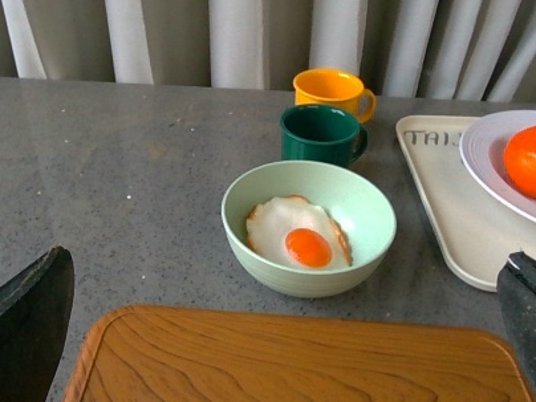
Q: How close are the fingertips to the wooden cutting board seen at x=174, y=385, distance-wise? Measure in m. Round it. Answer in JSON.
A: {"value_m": 0.25}
